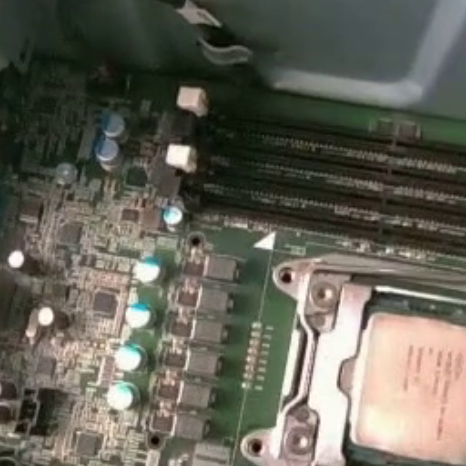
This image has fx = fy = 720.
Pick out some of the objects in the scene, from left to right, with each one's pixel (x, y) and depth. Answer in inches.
1. cylindrical capacitor: [19, 261], 9.2 in
2. cylindrical capacitor: [50, 317], 9.1 in
3. cylindrical capacitor: [66, 173], 9.8 in
4. cylindrical capacitor: [108, 153], 9.6 in
5. cylindrical capacitor: [111, 124], 9.7 in
6. cylindrical capacitor: [122, 395], 8.9 in
7. cylindrical capacitor: [130, 357], 9.0 in
8. cylindrical capacitor: [139, 315], 9.1 in
9. cylindrical capacitor: [148, 270], 9.2 in
10. cylindrical capacitor: [173, 217], 9.4 in

